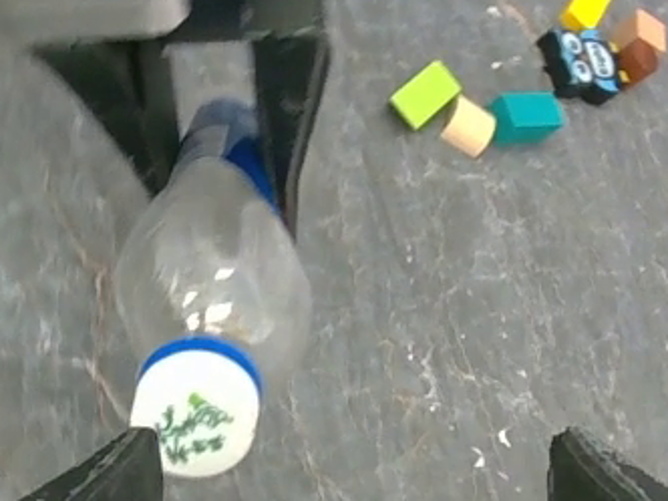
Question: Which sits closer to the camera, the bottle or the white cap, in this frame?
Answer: white cap

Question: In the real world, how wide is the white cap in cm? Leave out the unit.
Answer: 2.9

